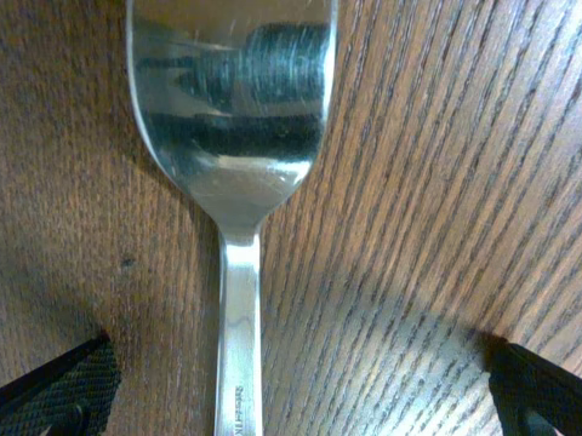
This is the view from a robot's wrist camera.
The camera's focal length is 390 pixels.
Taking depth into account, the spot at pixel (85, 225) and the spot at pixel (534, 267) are 9.4 cm apart.
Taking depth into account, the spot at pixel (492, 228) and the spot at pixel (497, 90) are 2.7 cm apart.
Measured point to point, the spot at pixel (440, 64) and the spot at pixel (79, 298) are 8.8 cm apart.
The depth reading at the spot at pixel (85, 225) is 8.1 cm.
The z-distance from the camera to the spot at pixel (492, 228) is 7.8 cm.
